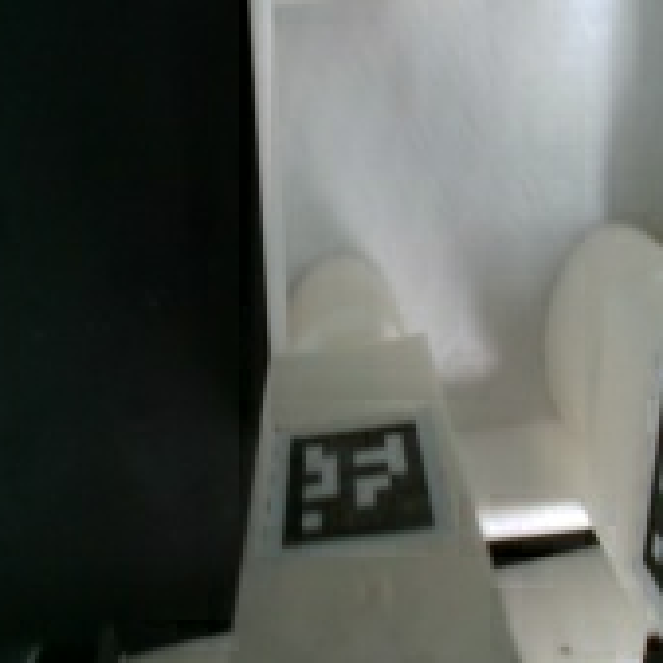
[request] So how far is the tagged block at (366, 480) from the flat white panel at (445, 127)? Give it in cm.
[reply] approximately 7.3 centimeters
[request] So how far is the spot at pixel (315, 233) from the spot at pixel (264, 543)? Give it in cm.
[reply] approximately 7.4 centimeters
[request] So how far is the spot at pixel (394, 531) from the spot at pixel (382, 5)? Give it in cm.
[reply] approximately 8.3 centimeters
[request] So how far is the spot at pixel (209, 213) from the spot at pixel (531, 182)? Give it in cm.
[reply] approximately 7.8 centimeters
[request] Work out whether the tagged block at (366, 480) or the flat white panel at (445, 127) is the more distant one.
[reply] the flat white panel
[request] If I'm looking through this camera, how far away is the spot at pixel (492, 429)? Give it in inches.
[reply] approximately 6.4 inches
